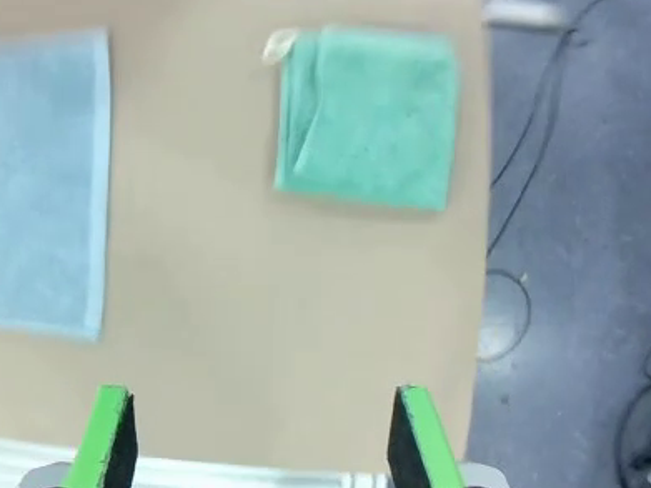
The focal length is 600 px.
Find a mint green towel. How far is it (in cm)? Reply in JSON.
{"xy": [368, 94], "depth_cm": 57.8}
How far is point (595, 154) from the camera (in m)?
1.42
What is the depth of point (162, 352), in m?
0.65
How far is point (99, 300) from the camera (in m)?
0.65
